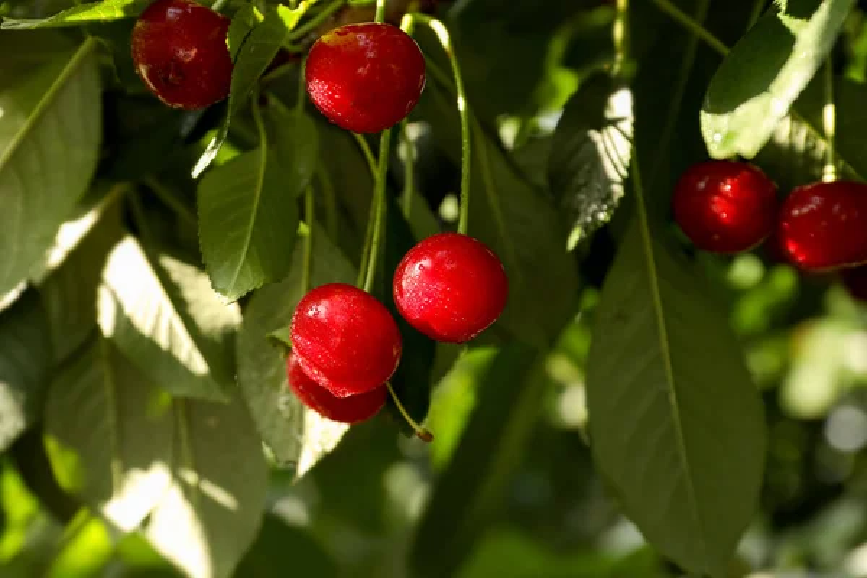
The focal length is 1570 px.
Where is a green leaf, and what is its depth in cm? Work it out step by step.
Pixel: (512, 231)
Opposite edges: (434, 84), (558, 333)
Span in pixels = sqrt((558 - 434)^2 + (333 - 84)^2) = 278 px
Real span ≈ 5.9 cm
Distance = focal length * real span / span in pixels = 1570 * 5.9 / 278 = 33.3 cm
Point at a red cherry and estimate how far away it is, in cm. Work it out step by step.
Pixel: (366, 75)
Opposite edges: (307, 80), (424, 72)
Span in pixels = sqrt((424 - 307)^2 + (80 - 72)^2) = 117 px
Real span ≈ 2.0 cm
Distance = focal length * real span / span in pixels = 1570 * 2.0 / 117 = 26.8 cm
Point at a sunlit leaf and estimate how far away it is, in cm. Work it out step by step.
Pixel: (110, 435)
Opposite edges: (87, 348), (135, 528)
Span in pixels = sqrt((135 - 87)^2 + (528 - 348)^2) = 186 px
Real span ≈ 4.2 cm
Distance = focal length * real span / span in pixels = 1570 * 4.2 / 186 = 35.5 cm
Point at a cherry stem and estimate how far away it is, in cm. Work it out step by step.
Pixel: (461, 110)
Opposite edges: (432, 18), (467, 229)
Span in pixels = sqrt((467 - 432)^2 + (229 - 18)^2) = 214 px
Real span ≈ 4.2 cm
Distance = focal length * real span / span in pixels = 1570 * 4.2 / 214 = 30.8 cm
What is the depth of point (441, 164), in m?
0.36
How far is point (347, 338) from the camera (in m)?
0.27
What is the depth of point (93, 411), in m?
0.35
